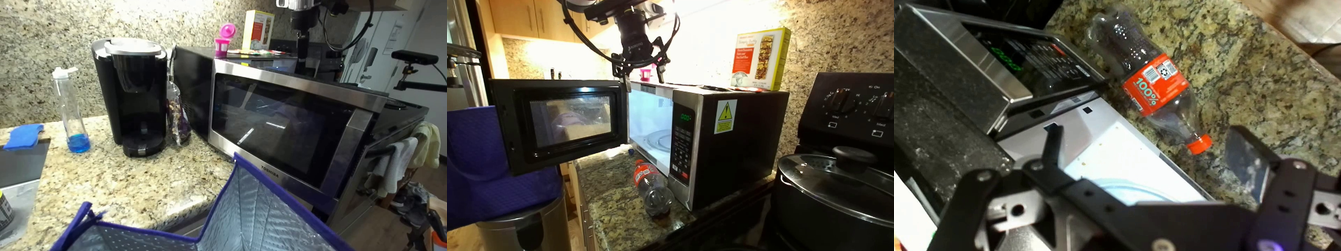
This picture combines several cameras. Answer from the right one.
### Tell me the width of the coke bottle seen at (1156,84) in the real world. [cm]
7.1

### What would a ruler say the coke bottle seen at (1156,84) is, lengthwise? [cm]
22.0

